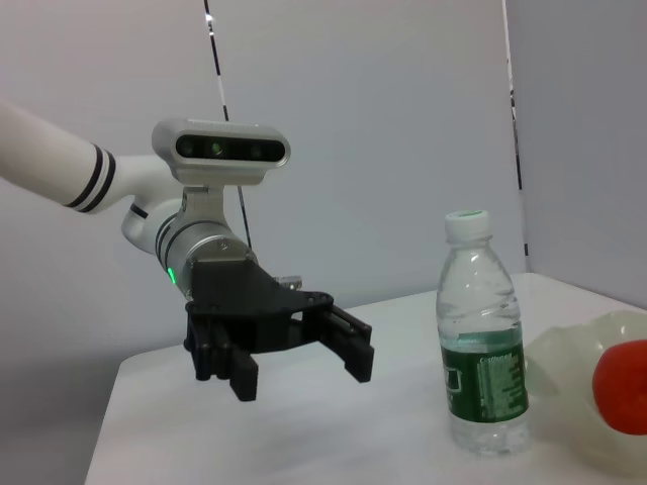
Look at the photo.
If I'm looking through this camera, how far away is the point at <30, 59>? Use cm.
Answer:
75.8 cm
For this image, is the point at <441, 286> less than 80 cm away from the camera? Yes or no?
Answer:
yes
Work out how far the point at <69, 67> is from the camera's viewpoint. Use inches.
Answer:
30.2 in
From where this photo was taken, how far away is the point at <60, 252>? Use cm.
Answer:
78.4 cm
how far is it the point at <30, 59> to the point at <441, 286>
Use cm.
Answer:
60.1 cm
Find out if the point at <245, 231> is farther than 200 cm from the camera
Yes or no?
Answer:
no
